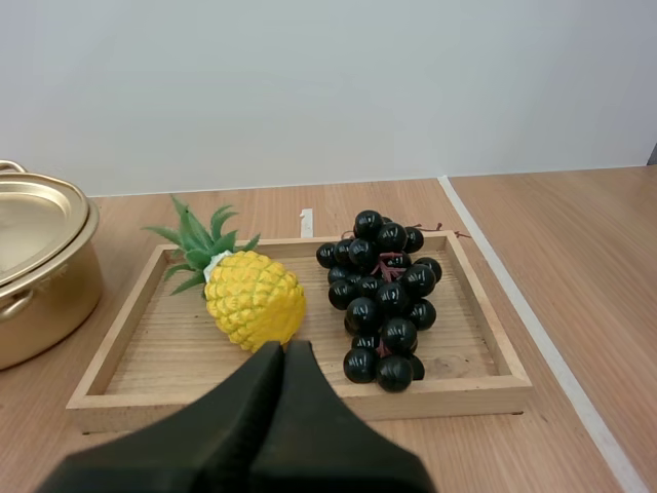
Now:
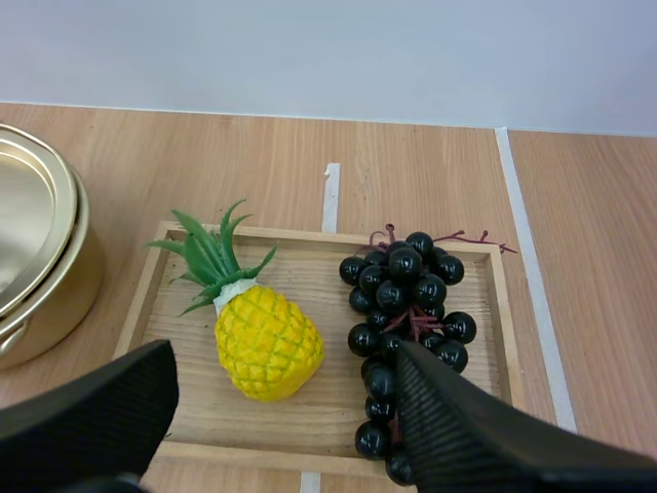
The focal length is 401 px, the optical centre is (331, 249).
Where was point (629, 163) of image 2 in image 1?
[551, 186]
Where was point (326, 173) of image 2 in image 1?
[301, 215]
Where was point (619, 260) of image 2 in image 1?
[562, 241]
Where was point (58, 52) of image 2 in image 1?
[82, 149]
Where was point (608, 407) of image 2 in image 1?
[587, 339]
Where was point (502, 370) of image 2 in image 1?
[477, 313]
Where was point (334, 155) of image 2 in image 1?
[307, 205]
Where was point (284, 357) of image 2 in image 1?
[269, 284]
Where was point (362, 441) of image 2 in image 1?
[351, 363]
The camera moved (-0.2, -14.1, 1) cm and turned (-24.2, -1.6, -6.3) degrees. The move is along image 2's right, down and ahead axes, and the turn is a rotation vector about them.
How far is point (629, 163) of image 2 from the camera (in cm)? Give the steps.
Same point in image 1: (551, 186)
Lens distortion: small
Corrected for the turn = (551, 186) rotated by (24.2, 1.6, 6.3) degrees = (621, 17)
Shift in y = 17 - 163 = -146 px
Pixels from centre = 17 - 249 = -232 px
Depth = (focal length × move down - pixels from centre × move ahead) / shift = (401 × (-14.1) - (-232) × 1) / (-146) = (-5654.1 - (-232)) / (-146) = -5422.1 / (-146) = 37.1 cm
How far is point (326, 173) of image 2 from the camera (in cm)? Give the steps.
Same point in image 1: (301, 215)
Lens distortion: small
Corrected for the turn = (301, 215) rotated by (24.2, 1.6, 6.3) degrees = (324, 24)
Shift in y = 24 - 173 = -149 px
Pixels from centre = 24 - 249 = -225 px
Depth = (focal length × move down - pixels from centre × move ahead) / shift = (401 × (-14.1) - (-225) × 1) / (-149) = (-5654.1 - (-225)) / (-149) = -5429.1 / (-149) = 36.4 cm
